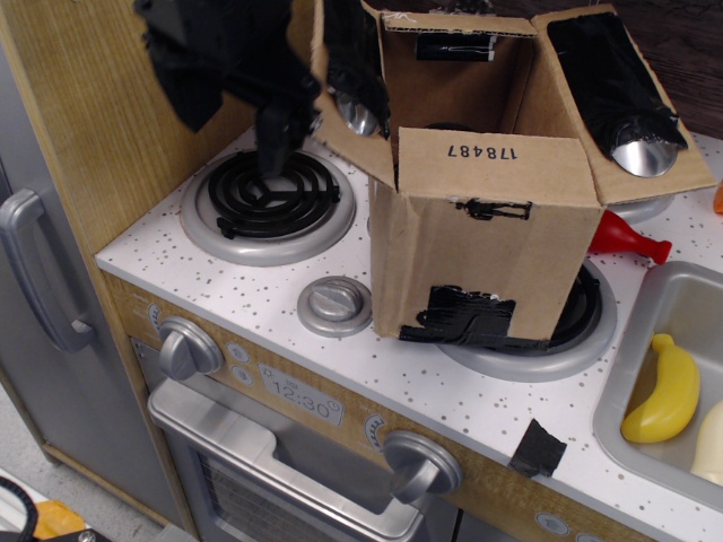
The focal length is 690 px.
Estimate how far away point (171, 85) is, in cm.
33.9
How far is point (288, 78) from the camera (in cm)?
30.4
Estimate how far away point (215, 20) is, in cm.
28.3
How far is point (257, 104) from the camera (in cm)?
32.6
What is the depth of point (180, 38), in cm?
31.4
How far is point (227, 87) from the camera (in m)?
0.33
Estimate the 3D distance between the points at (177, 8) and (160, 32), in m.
0.03
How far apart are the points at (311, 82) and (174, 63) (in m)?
0.07
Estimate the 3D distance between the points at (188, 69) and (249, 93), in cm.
3.9
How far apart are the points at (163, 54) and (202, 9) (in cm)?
5.6
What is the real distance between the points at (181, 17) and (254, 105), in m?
0.05
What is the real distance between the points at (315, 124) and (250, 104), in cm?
3.6
